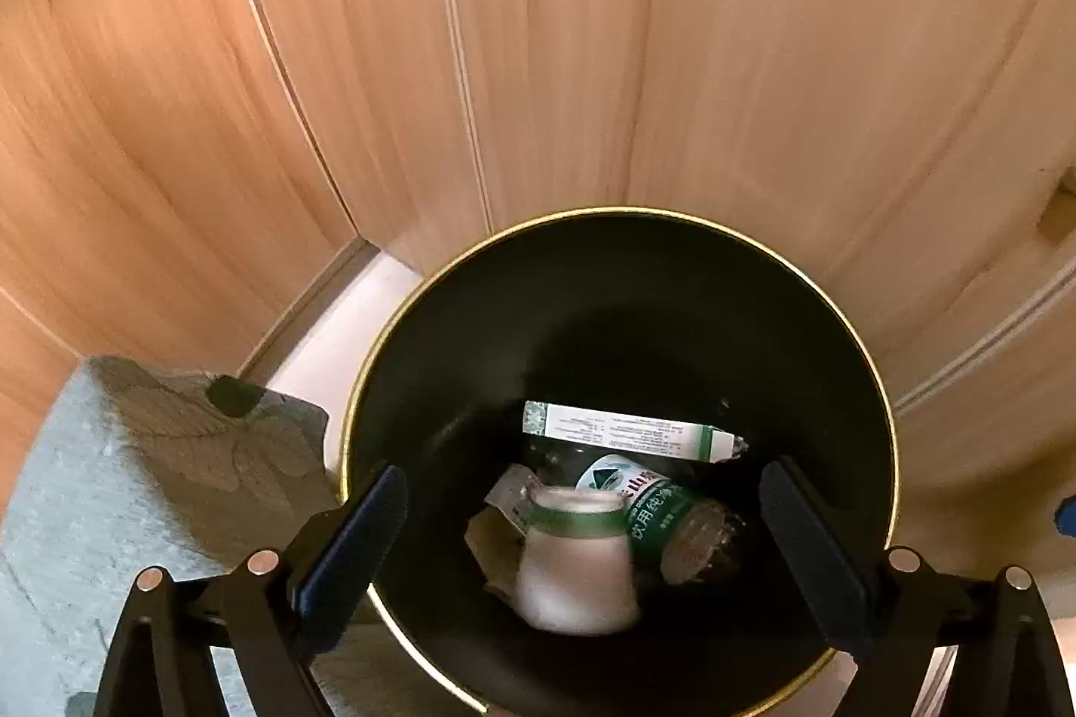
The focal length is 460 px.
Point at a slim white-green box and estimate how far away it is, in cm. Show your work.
Location: (629, 430)
Edge pixels: (523, 418), (742, 449)
Span in pixels = sqrt((742 - 523)^2 + (449 - 418)^2) = 221 px
True span ≈ 15.4 cm
Distance from the camera = focal length * true span / span in pixels = 460 * 15.4 / 221 = 32.1 cm
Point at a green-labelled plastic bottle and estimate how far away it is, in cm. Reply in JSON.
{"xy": [674, 514], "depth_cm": 27.5}
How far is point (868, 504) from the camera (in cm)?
18.5
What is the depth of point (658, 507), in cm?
28.2
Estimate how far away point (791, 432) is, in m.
0.255
